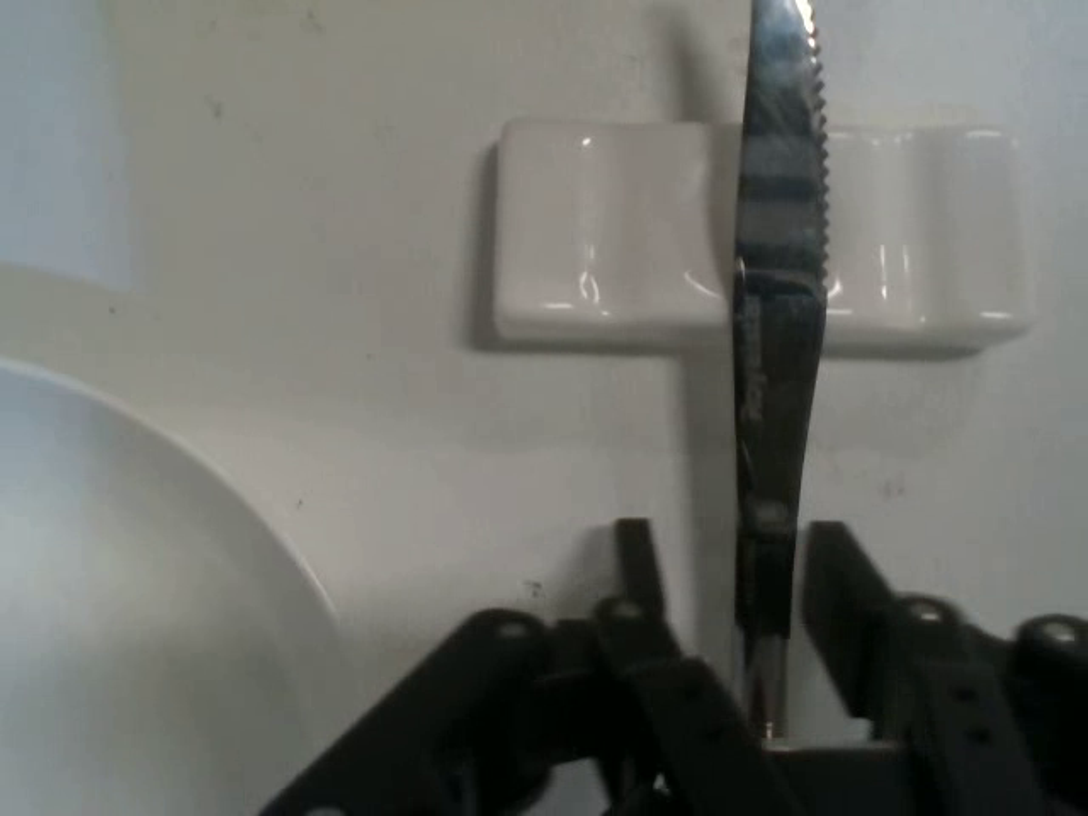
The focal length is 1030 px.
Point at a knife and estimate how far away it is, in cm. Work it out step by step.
Location: (779, 298)
Edge pixels: (735, 367), (816, 369)
Size in the image = sqrt((816 - 735)^2 + (369 - 367)^2) = 81 px
Physical size: about 1.5 cm
Distance = focal length * physical size / size in the image = 1030 * 1.5 / 81 = 19.1 cm
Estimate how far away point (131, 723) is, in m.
0.193
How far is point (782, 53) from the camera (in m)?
0.185
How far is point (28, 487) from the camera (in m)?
0.191
